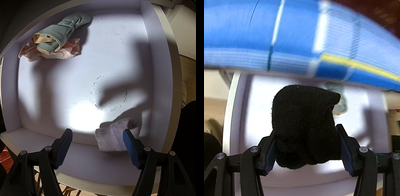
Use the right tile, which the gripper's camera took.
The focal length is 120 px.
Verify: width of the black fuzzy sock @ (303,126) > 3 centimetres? Yes.
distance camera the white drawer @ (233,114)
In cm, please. 22.3 centimetres.
